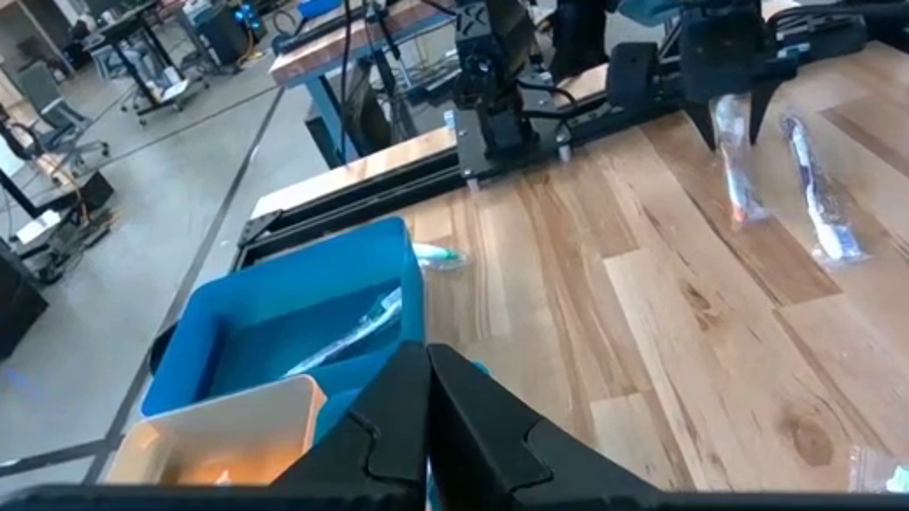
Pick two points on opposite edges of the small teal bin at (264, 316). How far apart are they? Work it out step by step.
Real size ≈ 26.8 cm
Opposite edges: (151, 382), (422, 285)
Size in pixels = sqrt((422 - 151)^2 + (382 - 285)^2) = 288 px
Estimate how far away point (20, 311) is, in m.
3.244
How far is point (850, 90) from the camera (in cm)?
51.8
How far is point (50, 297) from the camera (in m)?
3.512
